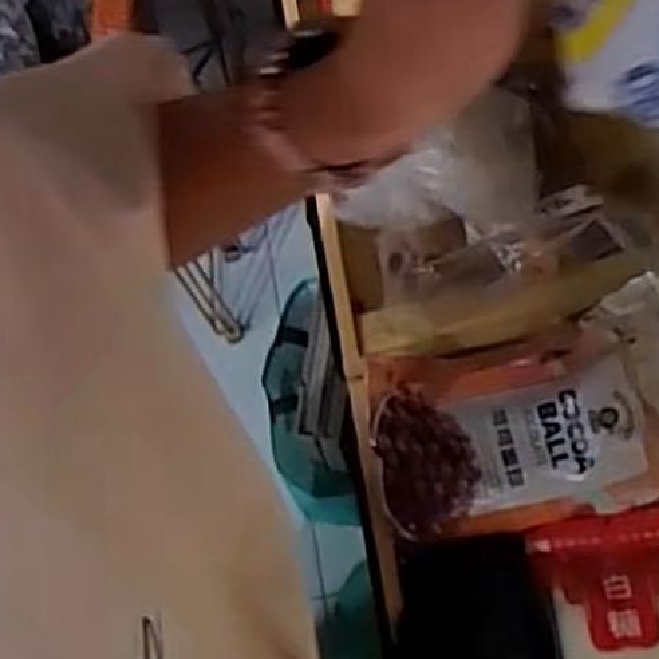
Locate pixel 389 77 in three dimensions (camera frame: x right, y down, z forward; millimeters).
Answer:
(18, -74, 294)

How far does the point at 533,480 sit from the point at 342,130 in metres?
0.57

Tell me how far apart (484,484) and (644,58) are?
23.90 inches

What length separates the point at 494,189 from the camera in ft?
2.77

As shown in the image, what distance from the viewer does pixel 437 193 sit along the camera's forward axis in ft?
2.86

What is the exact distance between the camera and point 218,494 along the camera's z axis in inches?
17.44

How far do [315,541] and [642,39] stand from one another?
1286 millimetres

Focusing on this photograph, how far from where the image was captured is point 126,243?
368 millimetres

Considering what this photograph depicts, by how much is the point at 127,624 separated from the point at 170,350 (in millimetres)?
112

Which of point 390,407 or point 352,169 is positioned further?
point 390,407

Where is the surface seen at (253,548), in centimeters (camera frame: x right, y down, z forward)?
(-3.5, 10.4, 47.4)

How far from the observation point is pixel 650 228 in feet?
3.03

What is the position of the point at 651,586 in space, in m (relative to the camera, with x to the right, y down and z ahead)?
(0.277, 0.221, 0.827)

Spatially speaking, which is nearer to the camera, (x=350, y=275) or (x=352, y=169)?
(x=352, y=169)

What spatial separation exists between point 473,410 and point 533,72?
1.084 feet

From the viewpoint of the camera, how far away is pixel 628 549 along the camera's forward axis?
845mm

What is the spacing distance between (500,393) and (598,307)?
0.12 m

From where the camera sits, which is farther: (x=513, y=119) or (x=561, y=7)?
(x=513, y=119)

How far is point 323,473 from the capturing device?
1.38 m

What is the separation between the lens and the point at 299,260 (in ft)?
5.73

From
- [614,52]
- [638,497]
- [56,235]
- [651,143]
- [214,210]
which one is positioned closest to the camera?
[614,52]

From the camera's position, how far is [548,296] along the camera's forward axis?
2.984 ft

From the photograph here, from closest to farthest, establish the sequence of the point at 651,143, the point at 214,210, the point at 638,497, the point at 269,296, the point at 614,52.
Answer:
1. the point at 614,52
2. the point at 214,210
3. the point at 638,497
4. the point at 651,143
5. the point at 269,296
